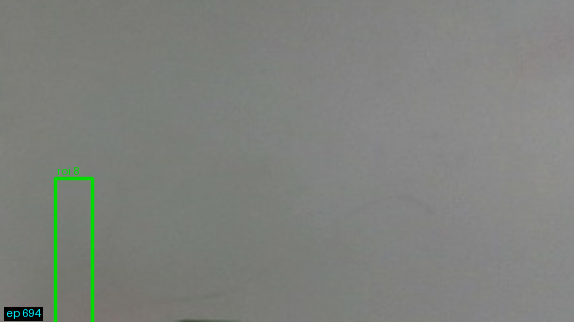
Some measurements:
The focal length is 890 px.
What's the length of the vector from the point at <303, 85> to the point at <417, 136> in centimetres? around 3.8 cm
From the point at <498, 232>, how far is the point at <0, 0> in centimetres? around 16.4 cm
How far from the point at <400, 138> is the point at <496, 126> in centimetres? around 3.0 cm
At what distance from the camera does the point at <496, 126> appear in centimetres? around 28.1 cm
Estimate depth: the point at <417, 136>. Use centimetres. around 27.6 cm
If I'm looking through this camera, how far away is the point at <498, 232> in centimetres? around 27.9 cm
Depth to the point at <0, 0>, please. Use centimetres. around 26.1 cm
